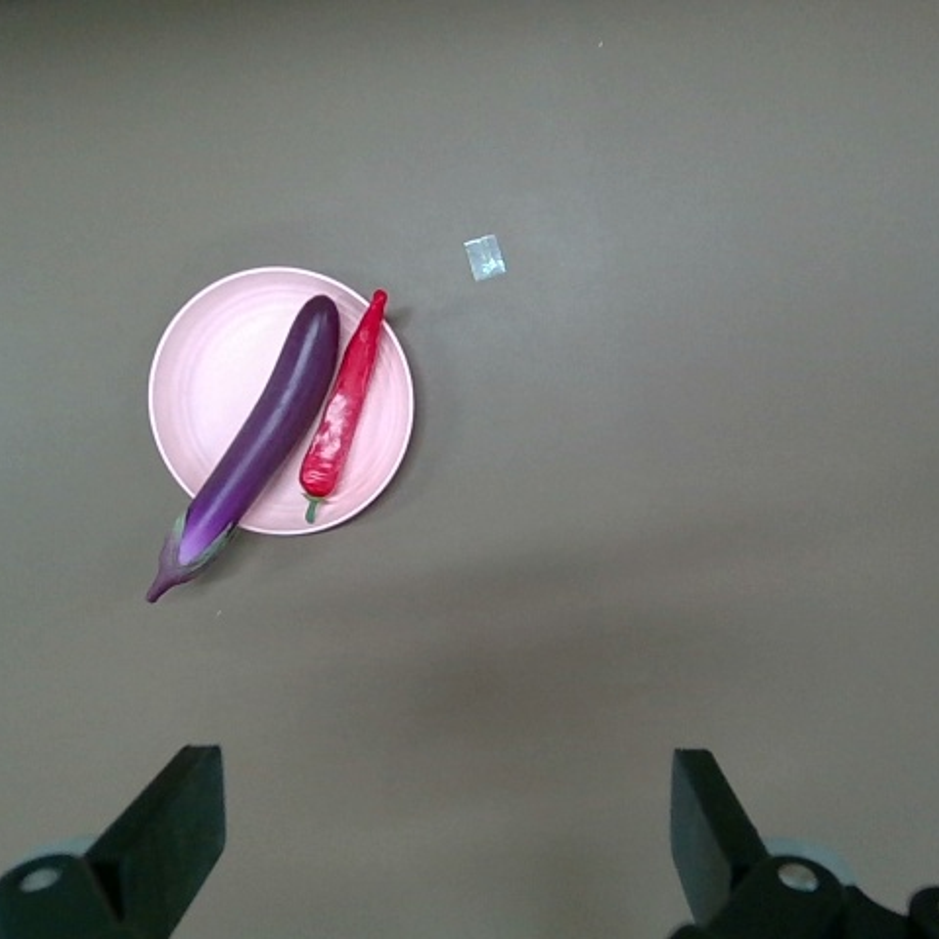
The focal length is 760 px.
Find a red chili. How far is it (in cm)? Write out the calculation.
Location: (329, 448)
Opposite edges: (309, 499), (387, 296)
Span in the image = sqrt((387 - 309)**2 + (499 - 296)**2) = 217 px
Actual span ~ 16.0 cm
Depth = focal length * actual span / span in the image = 760 * 16.0 / 217 = 56.0 cm
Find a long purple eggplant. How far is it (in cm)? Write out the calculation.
Location: (294, 392)
Opposite edges: (178, 584), (338, 312)
Span in the image = sqrt((338 - 178)**2 + (584 - 312)**2) = 316 px
Actual span ~ 22.7 cm
Depth = focal length * actual span / span in the image = 760 * 22.7 / 316 = 54.6 cm
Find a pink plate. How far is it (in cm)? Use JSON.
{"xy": [216, 353], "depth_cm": 57.5}
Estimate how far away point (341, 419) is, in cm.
55.6
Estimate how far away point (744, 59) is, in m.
0.553
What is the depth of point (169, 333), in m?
0.559
